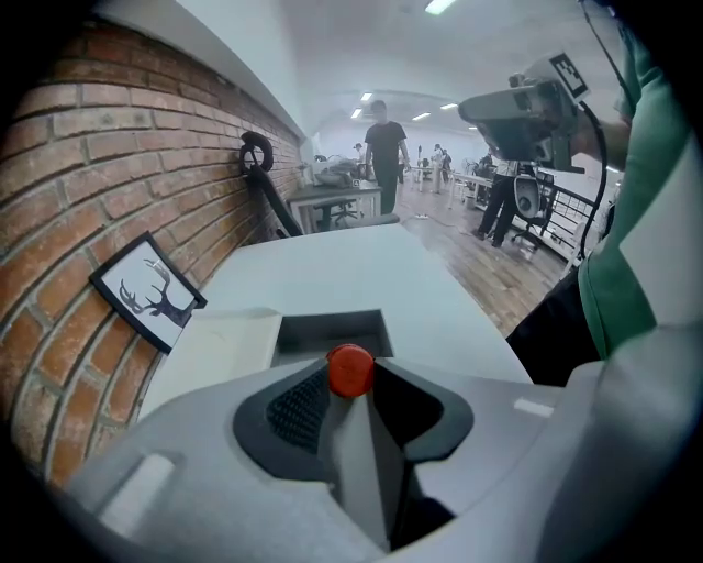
Measured in 3D, the distance from the red cap at <349, 370> to the spot at pixel <417, 349> is 0.14 meters.
Measured in 3D, the distance from the spot at pixel <417, 228> to the spot at pixel <331, 189> is 1.62 meters.
Measured in 3D, the distance from the spot at pixel <279, 387> to the spot at pixel <365, 275> is 0.29 meters.
Measured in 3D, the distance from the spot at pixel <256, 321> to the spot at pixel <235, 186> is 0.67 meters.
The camera is separated from the red cap at <349, 370> by 0.10 meters.
Seen from the camera, the spot at pixel <235, 186> lies at a depth of 0.54 meters.
Along the camera's viewing axis, the spot at pixel <417, 349> is 0.20 meters out.
Looking through the camera, the spot at pixel <279, 387> is about 0.06 meters away.
